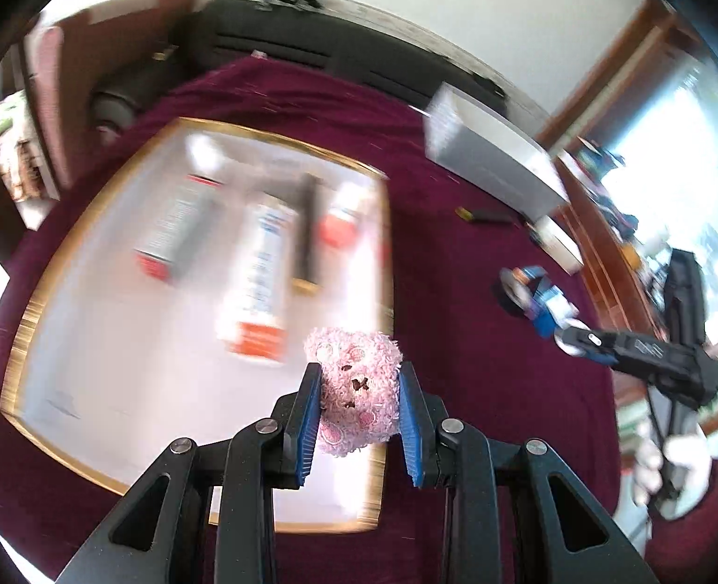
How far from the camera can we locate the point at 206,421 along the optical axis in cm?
14.5

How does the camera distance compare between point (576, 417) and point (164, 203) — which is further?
point (576, 417)

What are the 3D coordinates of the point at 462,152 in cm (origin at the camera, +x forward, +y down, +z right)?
(41.9, -23.3, 17.3)

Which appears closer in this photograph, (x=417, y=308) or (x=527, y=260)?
(x=417, y=308)

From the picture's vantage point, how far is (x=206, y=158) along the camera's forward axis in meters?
0.218

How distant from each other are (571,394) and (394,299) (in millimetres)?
308

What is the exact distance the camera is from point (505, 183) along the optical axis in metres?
0.452

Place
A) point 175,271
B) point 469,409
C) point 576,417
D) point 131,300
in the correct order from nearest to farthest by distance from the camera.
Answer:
point 131,300 → point 175,271 → point 469,409 → point 576,417

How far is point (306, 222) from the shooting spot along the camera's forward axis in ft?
0.823

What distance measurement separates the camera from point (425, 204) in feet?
1.197

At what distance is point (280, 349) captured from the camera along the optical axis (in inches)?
7.53

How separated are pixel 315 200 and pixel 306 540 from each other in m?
0.283

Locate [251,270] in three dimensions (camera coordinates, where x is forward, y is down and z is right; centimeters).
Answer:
(19.4, -1.5, -7.6)

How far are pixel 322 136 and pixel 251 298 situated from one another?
0.922 ft

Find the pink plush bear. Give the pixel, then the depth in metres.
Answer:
(355, 390), 0.107 metres

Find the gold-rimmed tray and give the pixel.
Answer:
(51, 273)

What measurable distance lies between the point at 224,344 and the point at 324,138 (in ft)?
1.009

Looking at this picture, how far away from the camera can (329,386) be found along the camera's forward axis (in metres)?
0.107

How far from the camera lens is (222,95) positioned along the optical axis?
0.323 meters
